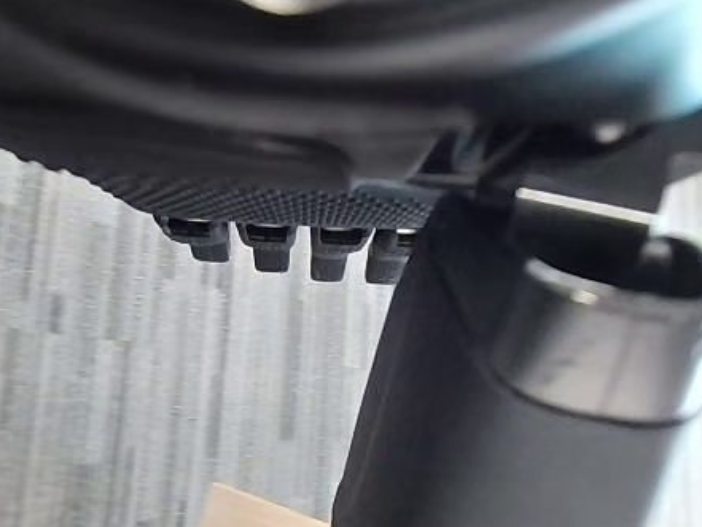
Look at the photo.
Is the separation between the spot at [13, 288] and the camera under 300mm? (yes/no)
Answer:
no
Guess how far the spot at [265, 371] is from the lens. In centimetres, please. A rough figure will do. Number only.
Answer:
70
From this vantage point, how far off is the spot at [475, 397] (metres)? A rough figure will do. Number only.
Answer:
0.05
